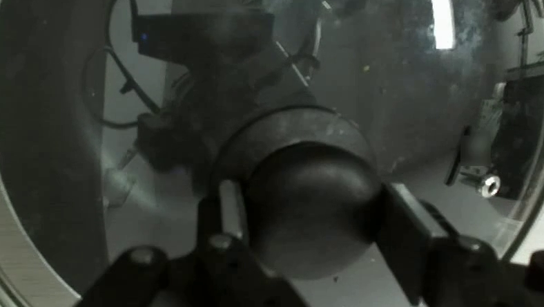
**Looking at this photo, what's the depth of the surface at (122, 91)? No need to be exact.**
The camera sees the surface at (122, 91) at a depth of 19 cm.

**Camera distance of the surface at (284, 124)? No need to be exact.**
The estimated depth of the surface at (284, 124) from the camera is 17 cm.

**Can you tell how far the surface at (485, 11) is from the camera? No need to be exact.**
From the viewpoint of this photo, the surface at (485, 11) is 21 cm away.

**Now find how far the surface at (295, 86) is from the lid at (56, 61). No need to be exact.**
The lid at (56, 61) and the surface at (295, 86) sit about 9 cm from each other.

